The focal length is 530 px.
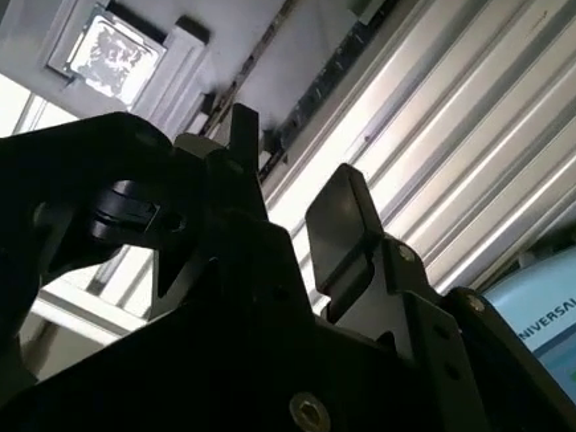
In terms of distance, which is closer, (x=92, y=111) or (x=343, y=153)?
(x=92, y=111)

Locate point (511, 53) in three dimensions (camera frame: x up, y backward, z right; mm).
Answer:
(82, -260, 113)

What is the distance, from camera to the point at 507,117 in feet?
0.912

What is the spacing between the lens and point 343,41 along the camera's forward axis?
9.69 inches

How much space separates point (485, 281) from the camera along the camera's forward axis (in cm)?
33.3

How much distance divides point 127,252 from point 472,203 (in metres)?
0.207

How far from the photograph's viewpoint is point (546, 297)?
29.9cm

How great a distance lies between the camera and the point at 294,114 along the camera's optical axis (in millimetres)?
263

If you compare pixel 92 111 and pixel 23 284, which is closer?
pixel 23 284

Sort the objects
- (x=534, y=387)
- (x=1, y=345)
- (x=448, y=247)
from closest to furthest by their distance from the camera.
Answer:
(x=1, y=345)
(x=534, y=387)
(x=448, y=247)

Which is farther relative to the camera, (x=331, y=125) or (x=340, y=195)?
(x=331, y=125)

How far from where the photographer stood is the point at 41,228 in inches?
3.20

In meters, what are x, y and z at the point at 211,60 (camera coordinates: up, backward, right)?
(0.076, -0.250, -0.037)

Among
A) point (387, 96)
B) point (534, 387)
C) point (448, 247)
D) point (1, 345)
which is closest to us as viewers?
point (1, 345)

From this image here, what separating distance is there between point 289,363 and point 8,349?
3.7 cm

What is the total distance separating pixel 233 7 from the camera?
0.237 metres

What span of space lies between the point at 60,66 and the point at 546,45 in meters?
0.239

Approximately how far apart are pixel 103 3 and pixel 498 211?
0.240 metres

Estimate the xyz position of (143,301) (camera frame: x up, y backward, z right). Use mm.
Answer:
(-55, -339, -93)

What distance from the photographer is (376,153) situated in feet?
0.943

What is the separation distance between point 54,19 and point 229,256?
198mm

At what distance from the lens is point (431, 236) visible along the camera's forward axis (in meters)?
0.316

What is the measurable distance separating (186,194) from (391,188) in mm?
214
